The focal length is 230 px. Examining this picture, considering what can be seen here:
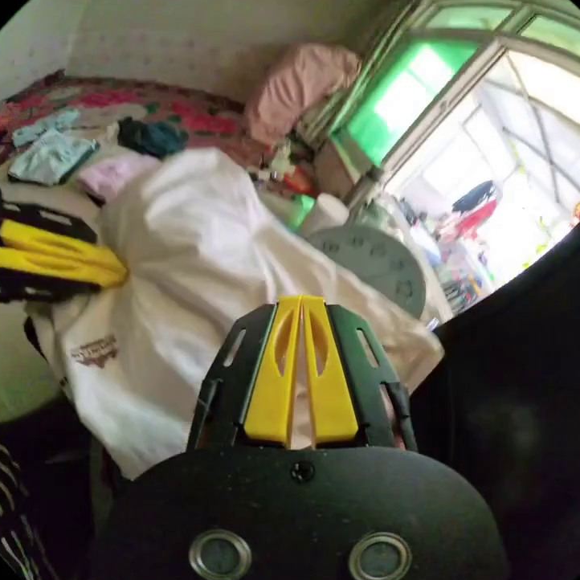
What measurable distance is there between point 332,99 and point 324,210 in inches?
52.23

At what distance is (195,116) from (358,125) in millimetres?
1221

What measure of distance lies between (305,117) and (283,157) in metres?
0.531

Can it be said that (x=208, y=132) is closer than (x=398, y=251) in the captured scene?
No

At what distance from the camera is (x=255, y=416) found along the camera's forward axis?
0.201 ft

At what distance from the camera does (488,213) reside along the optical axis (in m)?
1.820

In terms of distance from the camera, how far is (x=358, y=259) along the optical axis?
19.07 inches

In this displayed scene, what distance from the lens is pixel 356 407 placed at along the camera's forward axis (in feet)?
0.205

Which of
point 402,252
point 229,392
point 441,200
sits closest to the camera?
point 229,392

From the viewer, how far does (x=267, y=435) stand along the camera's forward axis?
0.185ft

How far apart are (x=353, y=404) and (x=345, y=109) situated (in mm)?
1878

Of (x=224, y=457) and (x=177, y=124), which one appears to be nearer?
(x=224, y=457)

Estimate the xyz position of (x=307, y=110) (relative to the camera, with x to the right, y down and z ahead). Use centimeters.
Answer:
(11.1, -130.2, 134.1)

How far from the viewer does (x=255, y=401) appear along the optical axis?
66mm

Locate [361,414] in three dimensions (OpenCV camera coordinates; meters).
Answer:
(0.021, 0.038, 0.060)

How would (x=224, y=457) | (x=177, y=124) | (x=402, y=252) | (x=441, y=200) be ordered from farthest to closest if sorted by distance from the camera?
1. (x=441, y=200)
2. (x=177, y=124)
3. (x=402, y=252)
4. (x=224, y=457)

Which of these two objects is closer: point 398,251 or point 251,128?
point 398,251

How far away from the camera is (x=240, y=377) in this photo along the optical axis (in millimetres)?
73

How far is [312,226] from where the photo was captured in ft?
2.022

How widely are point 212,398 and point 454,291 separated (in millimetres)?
2590

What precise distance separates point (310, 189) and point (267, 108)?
30.50 inches

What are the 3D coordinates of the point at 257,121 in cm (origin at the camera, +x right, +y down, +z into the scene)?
(-24.1, -119.5, 134.9)

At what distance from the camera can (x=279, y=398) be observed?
0.067 meters
